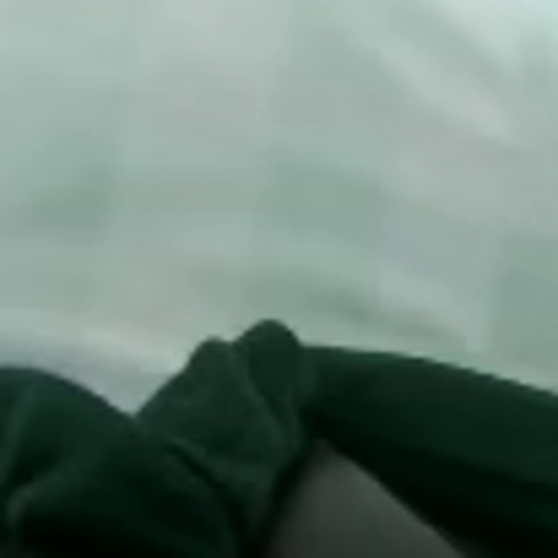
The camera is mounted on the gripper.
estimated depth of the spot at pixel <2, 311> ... 30.4 cm
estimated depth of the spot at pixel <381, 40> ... 36.4 cm
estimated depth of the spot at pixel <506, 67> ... 38.3 cm
